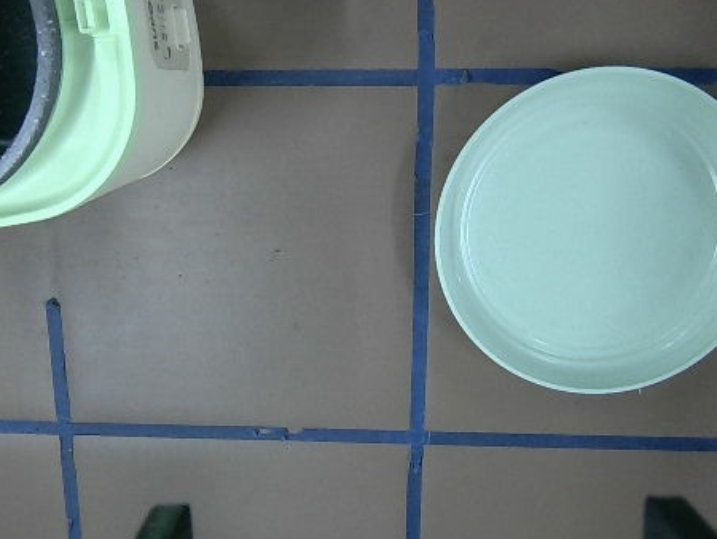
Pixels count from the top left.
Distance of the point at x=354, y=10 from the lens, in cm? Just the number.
43.9
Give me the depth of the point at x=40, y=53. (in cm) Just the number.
28.7
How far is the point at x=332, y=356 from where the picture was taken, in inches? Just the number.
19.6
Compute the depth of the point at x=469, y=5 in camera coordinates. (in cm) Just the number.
43.4
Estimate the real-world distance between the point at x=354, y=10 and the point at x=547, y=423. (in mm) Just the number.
297
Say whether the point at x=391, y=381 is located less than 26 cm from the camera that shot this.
No.
